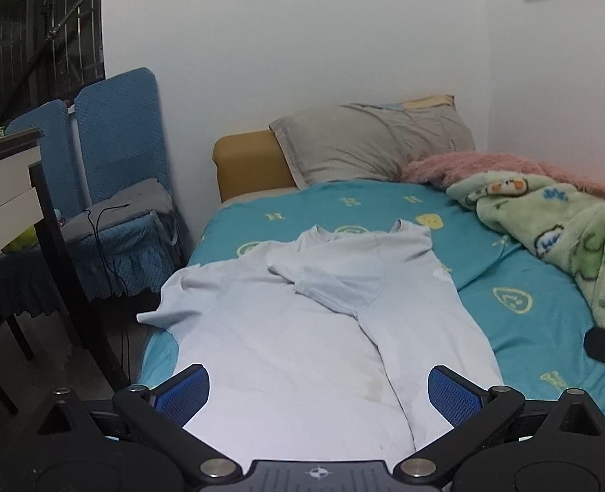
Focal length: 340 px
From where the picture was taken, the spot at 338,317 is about 42.8 centimeters away.
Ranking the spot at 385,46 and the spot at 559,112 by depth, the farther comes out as the spot at 385,46.
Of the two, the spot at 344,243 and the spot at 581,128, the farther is the spot at 581,128.
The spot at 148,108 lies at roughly 112.5 centimeters from the camera.
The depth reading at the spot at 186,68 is 110.1 centimeters.
